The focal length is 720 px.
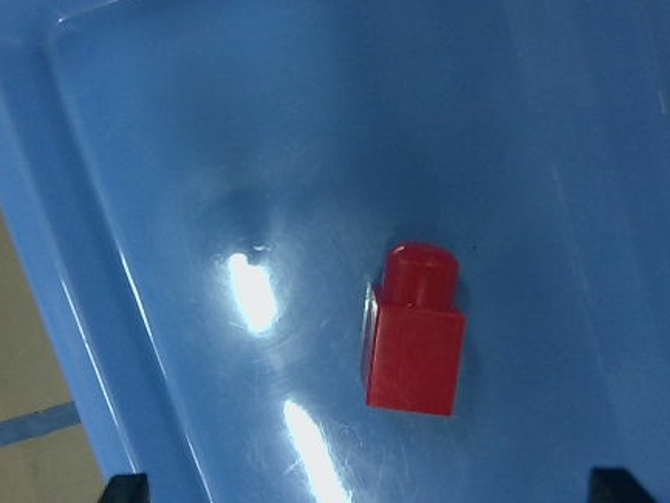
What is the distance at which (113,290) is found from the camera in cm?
26.9

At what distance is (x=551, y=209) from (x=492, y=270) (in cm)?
3.2

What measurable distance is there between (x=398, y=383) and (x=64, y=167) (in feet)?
0.474

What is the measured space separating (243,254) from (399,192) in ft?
0.213

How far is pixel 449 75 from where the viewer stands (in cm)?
26.9

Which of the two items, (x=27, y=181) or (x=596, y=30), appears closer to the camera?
(x=27, y=181)

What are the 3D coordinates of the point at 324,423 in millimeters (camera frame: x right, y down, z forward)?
(-4, 69, 291)

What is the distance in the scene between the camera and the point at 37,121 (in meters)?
0.254

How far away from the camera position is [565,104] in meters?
0.272

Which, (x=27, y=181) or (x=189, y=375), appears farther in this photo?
(x=189, y=375)

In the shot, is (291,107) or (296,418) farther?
(296,418)

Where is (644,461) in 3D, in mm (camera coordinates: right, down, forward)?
(126, 85, 299)

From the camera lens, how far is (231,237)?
27.6cm

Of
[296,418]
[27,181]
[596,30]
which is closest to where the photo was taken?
[27,181]

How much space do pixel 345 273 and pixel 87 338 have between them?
3.89 inches

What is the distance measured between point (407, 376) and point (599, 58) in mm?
138

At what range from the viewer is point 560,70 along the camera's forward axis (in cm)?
27.0

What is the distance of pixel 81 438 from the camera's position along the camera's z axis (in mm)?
288

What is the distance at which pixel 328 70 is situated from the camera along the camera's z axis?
0.267 meters

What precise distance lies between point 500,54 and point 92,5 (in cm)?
15.2

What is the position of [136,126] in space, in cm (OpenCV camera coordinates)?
(-7.5, -4.7, 26.7)

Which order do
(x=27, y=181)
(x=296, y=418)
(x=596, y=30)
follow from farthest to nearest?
(x=296, y=418) > (x=596, y=30) > (x=27, y=181)

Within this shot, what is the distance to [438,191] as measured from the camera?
0.277 meters
